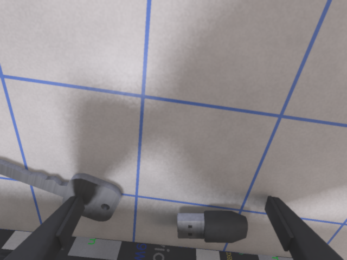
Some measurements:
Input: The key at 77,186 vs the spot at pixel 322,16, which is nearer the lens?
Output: the spot at pixel 322,16
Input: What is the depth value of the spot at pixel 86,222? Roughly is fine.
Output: 0.10 m
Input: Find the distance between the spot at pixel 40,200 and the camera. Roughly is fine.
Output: 0.10 m
